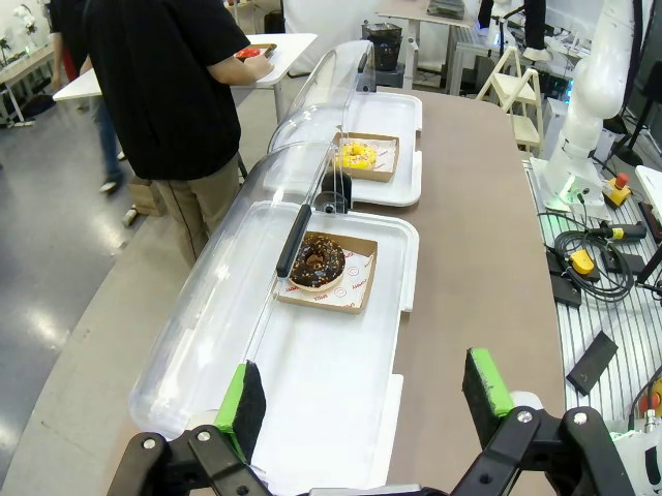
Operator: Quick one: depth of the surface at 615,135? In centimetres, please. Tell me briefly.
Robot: The surface at 615,135 appears at a camera distance of 175.8 centimetres.
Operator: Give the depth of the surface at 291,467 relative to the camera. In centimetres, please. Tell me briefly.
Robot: The estimated depth of the surface at 291,467 from the camera is 39.1 centimetres.
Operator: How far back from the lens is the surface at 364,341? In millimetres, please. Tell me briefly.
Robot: The camera is separated from the surface at 364,341 by 505 millimetres.
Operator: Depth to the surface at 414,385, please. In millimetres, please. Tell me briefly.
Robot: From where the picture was taken, the surface at 414,385 is about 464 millimetres away.
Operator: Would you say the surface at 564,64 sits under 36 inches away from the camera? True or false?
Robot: false
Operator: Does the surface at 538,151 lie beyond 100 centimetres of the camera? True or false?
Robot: true
